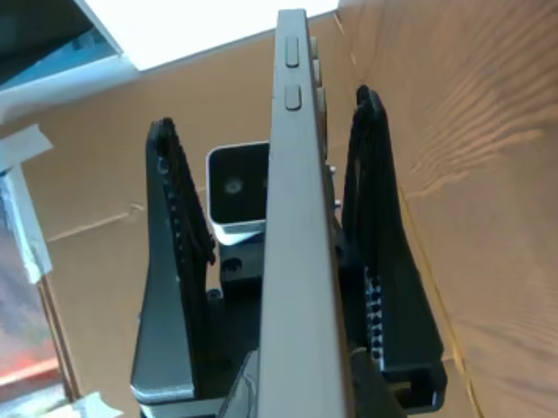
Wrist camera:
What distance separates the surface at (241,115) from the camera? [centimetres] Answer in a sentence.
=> The camera is separated from the surface at (241,115) by 80.9 centimeters.
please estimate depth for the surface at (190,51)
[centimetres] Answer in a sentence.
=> From the lens, the surface at (190,51) is about 82.0 centimeters away.
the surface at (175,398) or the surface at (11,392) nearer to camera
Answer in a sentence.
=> Looking at the surface at (175,398) and the surface at (11,392), the camera sits closer to the surface at (175,398).
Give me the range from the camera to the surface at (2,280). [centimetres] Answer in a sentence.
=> From the viewpoint of this photo, the surface at (2,280) is 79.2 centimeters away.
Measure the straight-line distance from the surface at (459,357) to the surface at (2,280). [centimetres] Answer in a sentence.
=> The surface at (459,357) and the surface at (2,280) sit about 71.6 centimeters from each other.
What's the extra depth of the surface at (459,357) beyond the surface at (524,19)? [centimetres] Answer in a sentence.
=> The depth gap between the surface at (524,19) and the farther surface at (459,357) is 43.7 centimeters.
